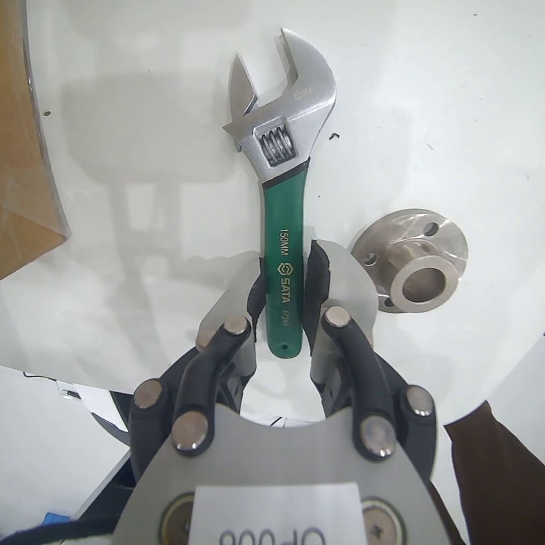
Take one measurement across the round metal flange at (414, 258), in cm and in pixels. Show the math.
Physical size ~ 4.9 cm
Edge pixels: (390, 213), (439, 305)
Size in pixels = sqrt((439 - 390)**2 + (305 - 213)**2) = 104 px
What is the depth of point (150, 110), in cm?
10.0
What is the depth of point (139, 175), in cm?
11.3
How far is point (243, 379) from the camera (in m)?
0.087
